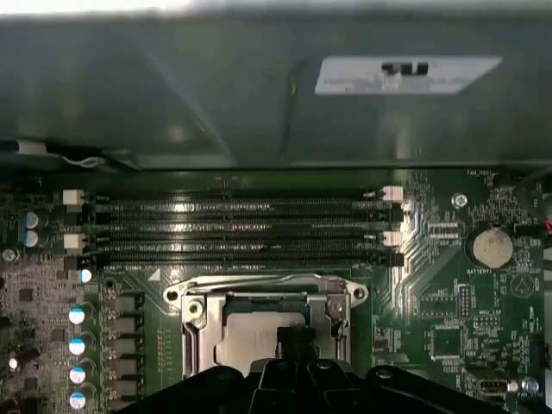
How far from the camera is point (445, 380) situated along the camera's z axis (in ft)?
0.569

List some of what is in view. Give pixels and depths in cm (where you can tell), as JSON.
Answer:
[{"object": "cpu cover", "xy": [266, 298], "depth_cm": 16.9}, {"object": "thin wire locking lever", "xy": [260, 279]}, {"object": "case wall", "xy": [260, 86], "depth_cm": 7.0}, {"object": "coin battery", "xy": [492, 247], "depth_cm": 16.8}]

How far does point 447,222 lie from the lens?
6.85 inches

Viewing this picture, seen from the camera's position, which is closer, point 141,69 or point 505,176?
point 141,69

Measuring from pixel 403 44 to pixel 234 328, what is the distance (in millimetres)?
145

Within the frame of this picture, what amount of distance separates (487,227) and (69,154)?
19.8cm

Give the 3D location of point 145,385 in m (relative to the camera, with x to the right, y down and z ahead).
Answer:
(-0.065, 0.088, 0.172)

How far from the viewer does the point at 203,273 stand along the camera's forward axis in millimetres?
172

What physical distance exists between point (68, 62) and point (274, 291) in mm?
133

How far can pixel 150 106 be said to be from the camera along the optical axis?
0.085 m

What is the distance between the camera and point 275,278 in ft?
0.562

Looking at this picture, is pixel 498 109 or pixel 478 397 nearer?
pixel 498 109

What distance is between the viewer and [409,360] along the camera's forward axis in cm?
17.3

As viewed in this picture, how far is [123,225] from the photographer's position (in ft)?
0.559

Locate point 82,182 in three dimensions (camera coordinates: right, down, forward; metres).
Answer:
(-0.097, -0.014, 0.172)

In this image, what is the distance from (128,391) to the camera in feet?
0.546

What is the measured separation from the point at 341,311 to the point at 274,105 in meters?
0.118
